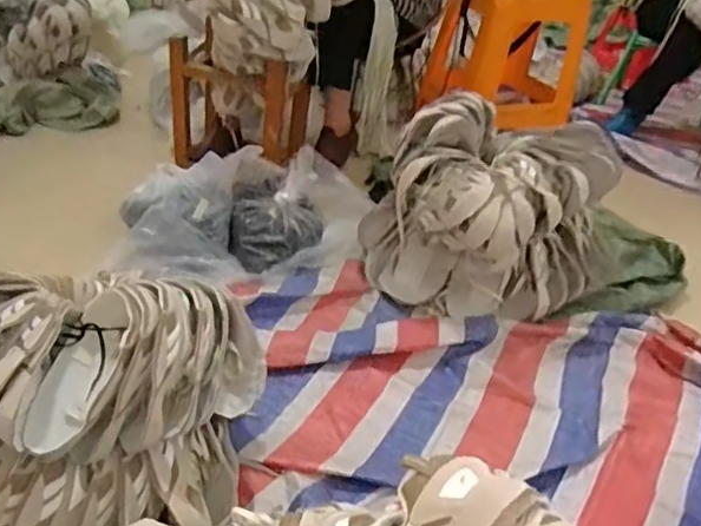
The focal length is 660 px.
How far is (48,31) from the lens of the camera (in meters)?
1.837

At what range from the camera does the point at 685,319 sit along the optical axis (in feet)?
4.967

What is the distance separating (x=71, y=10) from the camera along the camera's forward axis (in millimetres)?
1870

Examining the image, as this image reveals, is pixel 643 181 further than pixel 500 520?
Yes

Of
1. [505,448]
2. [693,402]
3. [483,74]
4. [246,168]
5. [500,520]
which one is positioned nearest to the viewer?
[500,520]

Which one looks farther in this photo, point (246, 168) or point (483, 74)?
point (483, 74)

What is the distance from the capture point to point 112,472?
0.799m

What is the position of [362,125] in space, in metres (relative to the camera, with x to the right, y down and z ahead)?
(0.018, -0.379, 1.896)

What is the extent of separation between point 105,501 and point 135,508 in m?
0.041

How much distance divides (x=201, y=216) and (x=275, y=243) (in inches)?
6.83

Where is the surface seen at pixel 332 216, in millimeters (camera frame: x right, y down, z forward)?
(-53, -105, 1538)

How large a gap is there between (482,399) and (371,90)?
0.972 meters

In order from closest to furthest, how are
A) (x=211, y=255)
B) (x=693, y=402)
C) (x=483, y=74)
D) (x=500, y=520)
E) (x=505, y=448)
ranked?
(x=500, y=520)
(x=505, y=448)
(x=693, y=402)
(x=211, y=255)
(x=483, y=74)

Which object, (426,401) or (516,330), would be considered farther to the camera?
(516,330)

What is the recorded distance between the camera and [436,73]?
2123 mm

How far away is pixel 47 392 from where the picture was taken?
82.8cm

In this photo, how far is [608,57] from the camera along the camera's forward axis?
102.70 inches

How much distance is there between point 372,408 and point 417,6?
119.2 centimetres

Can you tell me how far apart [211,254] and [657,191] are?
4.124 feet

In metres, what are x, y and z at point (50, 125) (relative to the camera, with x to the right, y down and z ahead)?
(-0.932, -0.430, 1.918)

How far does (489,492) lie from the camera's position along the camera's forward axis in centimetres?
56.4

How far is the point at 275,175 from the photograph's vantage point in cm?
162.2

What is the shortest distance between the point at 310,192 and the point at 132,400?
800mm
